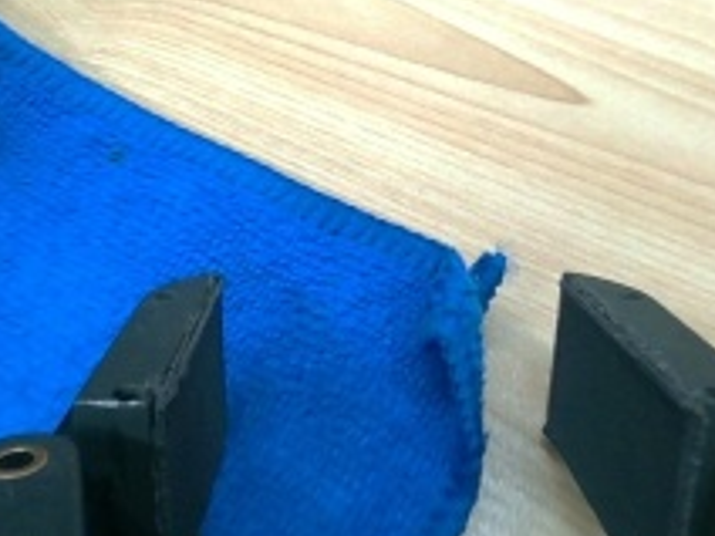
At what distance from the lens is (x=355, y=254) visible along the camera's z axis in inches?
4.08

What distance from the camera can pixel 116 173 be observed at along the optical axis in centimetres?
12.5

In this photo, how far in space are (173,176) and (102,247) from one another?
0.058 ft

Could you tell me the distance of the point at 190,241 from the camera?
0.365ft

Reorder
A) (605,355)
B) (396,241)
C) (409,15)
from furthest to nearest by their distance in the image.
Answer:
(409,15) > (396,241) > (605,355)

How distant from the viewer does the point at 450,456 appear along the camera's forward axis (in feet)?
0.315

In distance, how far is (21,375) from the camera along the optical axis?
9.9 cm

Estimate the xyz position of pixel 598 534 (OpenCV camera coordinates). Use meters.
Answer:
(0.033, 0.037, 0.102)

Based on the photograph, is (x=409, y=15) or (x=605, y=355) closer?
(x=605, y=355)

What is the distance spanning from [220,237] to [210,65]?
0.056m

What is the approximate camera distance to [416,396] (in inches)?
3.66

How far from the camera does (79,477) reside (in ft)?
0.196

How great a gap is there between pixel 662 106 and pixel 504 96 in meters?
0.029

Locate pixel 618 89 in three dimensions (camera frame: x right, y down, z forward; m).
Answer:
(0.050, -0.034, 0.142)

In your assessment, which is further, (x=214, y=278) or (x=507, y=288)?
(x=507, y=288)

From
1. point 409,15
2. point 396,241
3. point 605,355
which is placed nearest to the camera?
point 605,355

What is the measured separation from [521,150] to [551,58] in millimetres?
24

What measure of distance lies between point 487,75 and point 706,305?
60 mm

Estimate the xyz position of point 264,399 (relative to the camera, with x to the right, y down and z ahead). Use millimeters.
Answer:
(-12, 17, 95)

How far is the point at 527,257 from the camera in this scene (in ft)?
0.410

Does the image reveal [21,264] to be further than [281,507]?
Yes

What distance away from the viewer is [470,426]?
0.306 feet

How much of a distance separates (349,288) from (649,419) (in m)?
0.043
